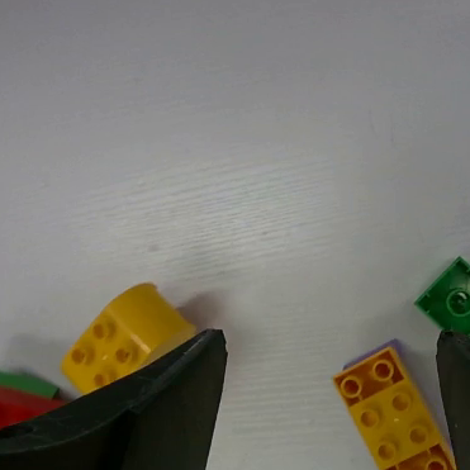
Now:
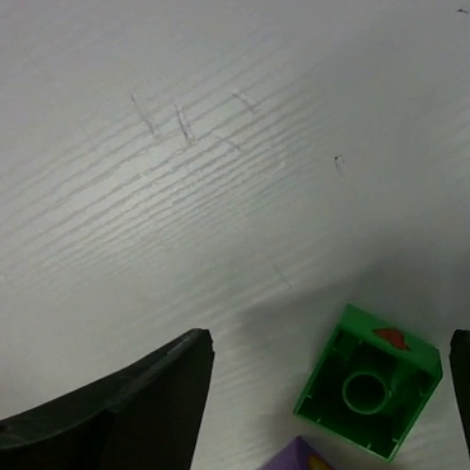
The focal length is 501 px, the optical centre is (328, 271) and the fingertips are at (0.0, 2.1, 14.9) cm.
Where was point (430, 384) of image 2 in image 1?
out of view
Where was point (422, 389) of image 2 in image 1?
out of view
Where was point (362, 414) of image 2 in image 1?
[457, 316]
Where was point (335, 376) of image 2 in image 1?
[442, 292]
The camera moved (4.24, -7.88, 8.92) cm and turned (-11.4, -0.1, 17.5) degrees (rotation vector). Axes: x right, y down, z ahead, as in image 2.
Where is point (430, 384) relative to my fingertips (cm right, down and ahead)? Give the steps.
Same point in image 1: out of view, so can't triangulate
Depth ≈ 13.4 cm
Right of the camera = (x - centre x) × depth / focal length = (430 - 328) × 13.4 / 501 = 2.7 cm
Down from the camera = (y - centre y) × depth / focal length = (384 - 271) × 13.4 / 501 = 3.0 cm
From the fingertips = (right, down, depth) - fingertips = (2.7, 3.0, 13.4) - (0.0, 2.1, 14.9) = (2.7, 0.9, -1.5) cm
Would closing now pinch that exact spot? maybe
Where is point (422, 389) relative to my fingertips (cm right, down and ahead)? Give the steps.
Same point in image 1: out of view, so can't triangulate
Depth ≈ 13.6 cm
Right of the camera = (x - centre x) × depth / focal length = (422 - 328) × 13.6 / 501 = 2.6 cm
Down from the camera = (y - centre y) × depth / focal length = (389 - 271) × 13.6 / 501 = 3.2 cm
From the fingertips = (right, down, depth) - fingertips = (2.6, 3.2, 13.6) - (0.0, 2.1, 14.9) = (2.6, 1.1, -1.3) cm
Would closing now pinch that exact spot? maybe
